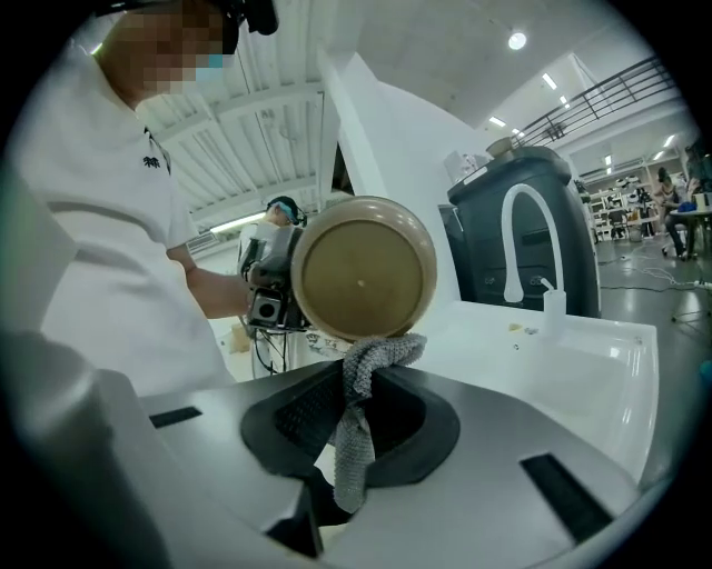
| distance camera to the spot at pixel x=477, y=192 | 0.611 m |
| spatial distance the spot at pixel x=254, y=172 to the spot at pixel x=349, y=139 | 1.931 m |
| farther from lens, the spot at pixel x=254, y=172 or the spot at pixel x=258, y=285 | the spot at pixel x=254, y=172 |
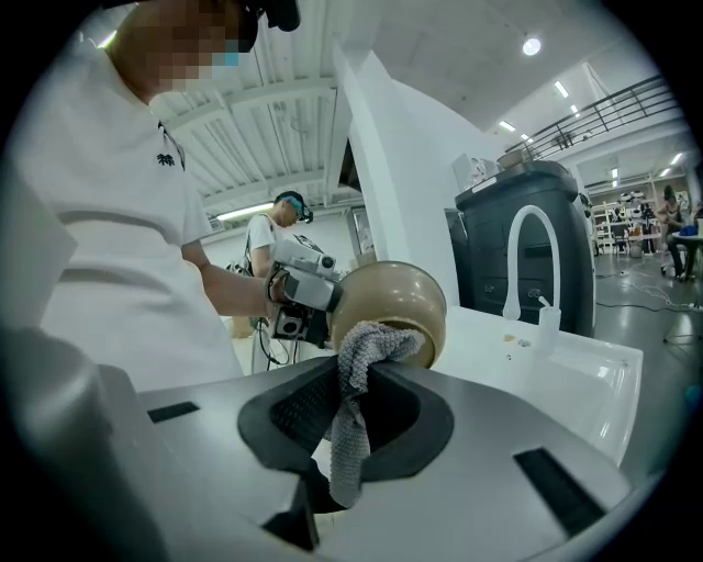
| distance camera to the cloth at x=354, y=379 | 0.088 m |
| spatial distance the cloth at x=354, y=379 to the spot at pixel x=366, y=383 | 0.008 m |
| farther from lens, the spot at pixel x=242, y=202 or the spot at pixel x=291, y=273 | the spot at pixel x=242, y=202 |
